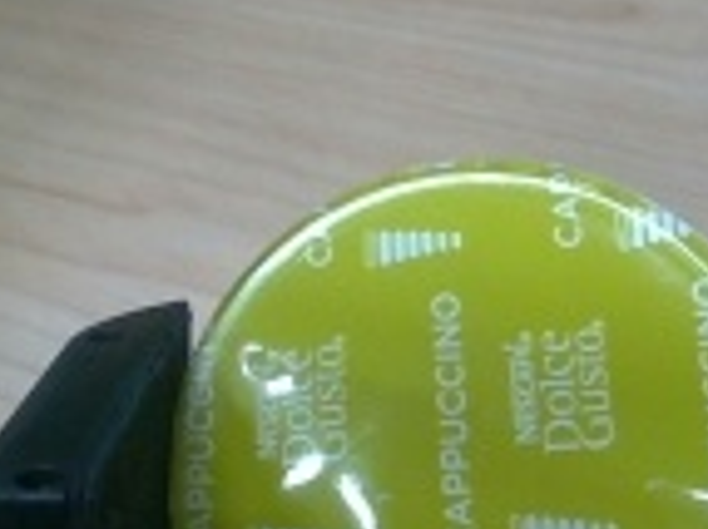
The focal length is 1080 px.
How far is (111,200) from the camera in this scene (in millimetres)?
229

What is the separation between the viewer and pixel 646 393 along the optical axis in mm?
83

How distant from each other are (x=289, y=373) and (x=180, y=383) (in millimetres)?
11

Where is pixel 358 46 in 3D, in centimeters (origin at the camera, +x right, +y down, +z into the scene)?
(0.1, -5.0, 25.6)

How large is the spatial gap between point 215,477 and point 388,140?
158mm

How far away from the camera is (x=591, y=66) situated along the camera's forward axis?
9.88 inches

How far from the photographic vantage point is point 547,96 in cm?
24.5

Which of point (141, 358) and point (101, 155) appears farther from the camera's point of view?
point (101, 155)

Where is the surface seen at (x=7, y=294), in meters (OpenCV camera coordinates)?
(-0.069, 0.006, 0.214)

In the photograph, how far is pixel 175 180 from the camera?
23.2 cm

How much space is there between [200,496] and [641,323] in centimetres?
3.8

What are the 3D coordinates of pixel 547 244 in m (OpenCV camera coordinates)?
(0.016, -0.001, 0.087)

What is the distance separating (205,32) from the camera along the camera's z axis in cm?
26.0

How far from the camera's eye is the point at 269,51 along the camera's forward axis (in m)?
0.256

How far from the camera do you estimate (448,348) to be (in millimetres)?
86

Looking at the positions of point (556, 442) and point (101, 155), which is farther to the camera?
point (101, 155)

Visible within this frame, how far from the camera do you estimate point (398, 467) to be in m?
0.084

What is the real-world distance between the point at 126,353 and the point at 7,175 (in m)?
0.157

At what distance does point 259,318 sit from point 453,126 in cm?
15.8

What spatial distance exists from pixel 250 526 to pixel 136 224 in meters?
0.147
